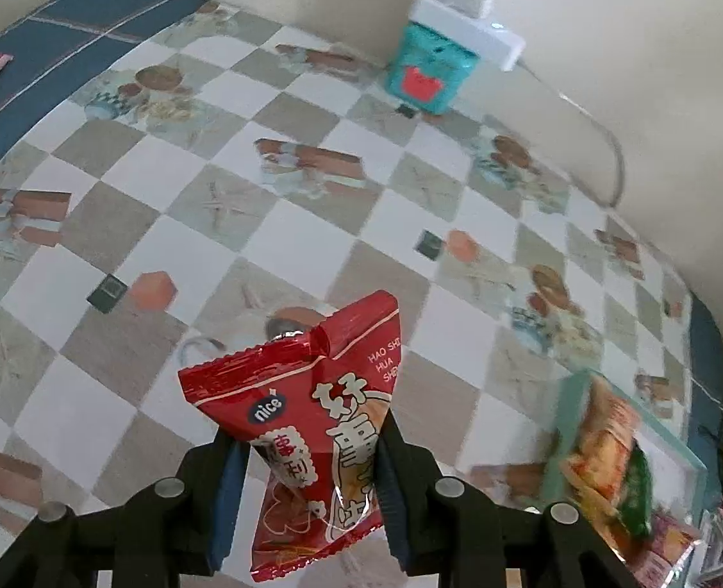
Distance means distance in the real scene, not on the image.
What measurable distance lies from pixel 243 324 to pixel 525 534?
0.208 m

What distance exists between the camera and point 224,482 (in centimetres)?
7.6

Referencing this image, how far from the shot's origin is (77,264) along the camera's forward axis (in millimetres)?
217

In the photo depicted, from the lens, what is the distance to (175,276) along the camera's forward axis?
0.239 metres

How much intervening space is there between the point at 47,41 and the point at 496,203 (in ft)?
1.859

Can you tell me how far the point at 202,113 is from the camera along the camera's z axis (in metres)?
0.305

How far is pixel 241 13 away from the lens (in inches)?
15.43

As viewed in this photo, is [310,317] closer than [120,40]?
Yes

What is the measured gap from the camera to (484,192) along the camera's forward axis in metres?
0.371

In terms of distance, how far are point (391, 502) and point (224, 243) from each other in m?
0.221

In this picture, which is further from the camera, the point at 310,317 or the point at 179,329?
the point at 310,317

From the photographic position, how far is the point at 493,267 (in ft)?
1.090

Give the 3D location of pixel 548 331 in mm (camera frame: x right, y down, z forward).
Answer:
(170, 32, 325)

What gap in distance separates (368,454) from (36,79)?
473 millimetres

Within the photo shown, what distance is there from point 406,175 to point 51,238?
29.8cm

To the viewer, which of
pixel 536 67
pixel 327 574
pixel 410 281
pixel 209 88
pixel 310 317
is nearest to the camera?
pixel 327 574

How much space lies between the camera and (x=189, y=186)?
0.886 ft

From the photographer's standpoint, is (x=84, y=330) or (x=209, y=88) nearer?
(x=84, y=330)

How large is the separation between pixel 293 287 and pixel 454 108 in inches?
12.44

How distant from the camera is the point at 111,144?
26.3 centimetres

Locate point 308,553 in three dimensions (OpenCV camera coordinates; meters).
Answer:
(-0.013, 0.078, 0.100)

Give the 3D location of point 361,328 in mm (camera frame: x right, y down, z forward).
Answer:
(0, 10, 113)

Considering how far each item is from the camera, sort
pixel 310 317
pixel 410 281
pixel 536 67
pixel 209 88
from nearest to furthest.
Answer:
pixel 310 317
pixel 410 281
pixel 209 88
pixel 536 67
